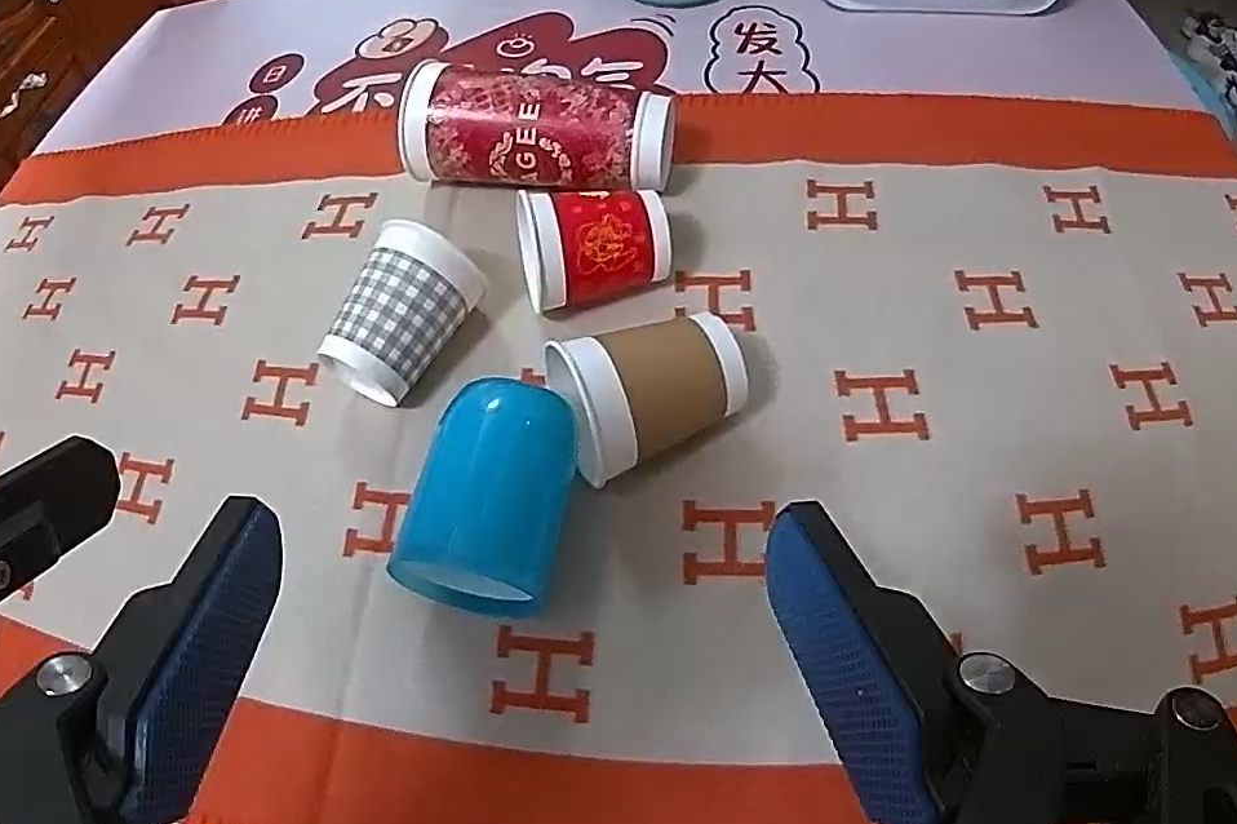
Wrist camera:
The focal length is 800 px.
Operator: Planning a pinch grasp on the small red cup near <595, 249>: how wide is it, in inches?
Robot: 3.3 in.
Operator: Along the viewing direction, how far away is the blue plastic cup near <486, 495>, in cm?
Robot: 33.9 cm.
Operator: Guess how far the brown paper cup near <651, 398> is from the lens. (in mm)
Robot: 355 mm.
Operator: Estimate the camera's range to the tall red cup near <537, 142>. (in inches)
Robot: 19.1 in.
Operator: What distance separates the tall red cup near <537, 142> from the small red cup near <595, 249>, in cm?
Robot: 9.8 cm.
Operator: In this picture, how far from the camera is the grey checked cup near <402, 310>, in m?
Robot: 0.417 m.
